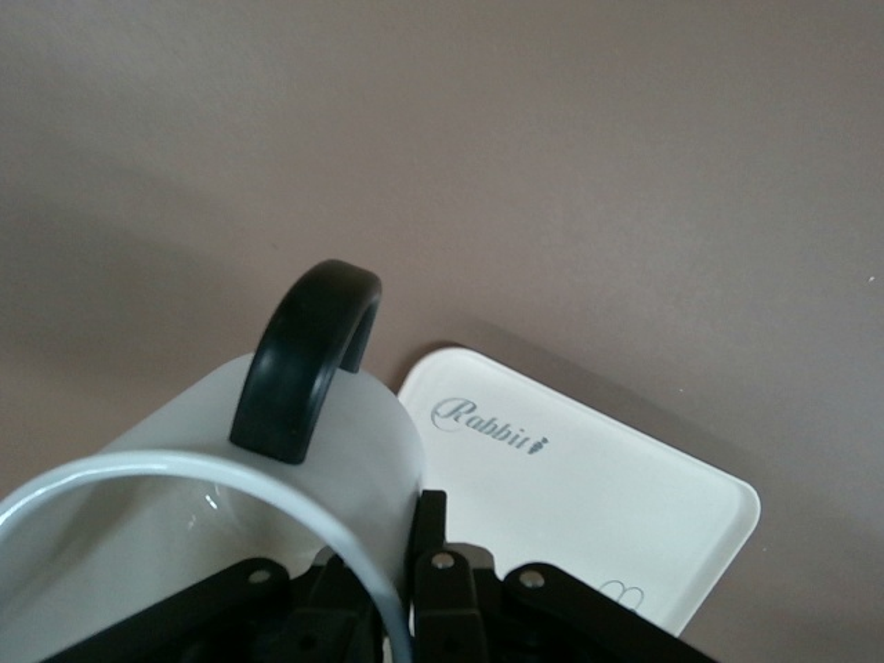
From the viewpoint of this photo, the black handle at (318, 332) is 11 cm away.
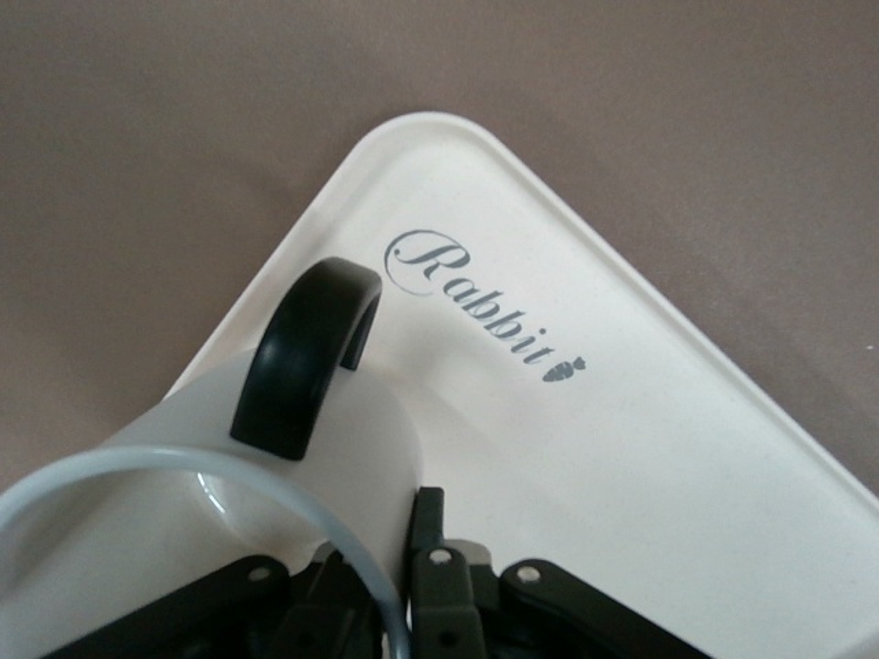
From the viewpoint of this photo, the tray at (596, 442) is 21 cm away.
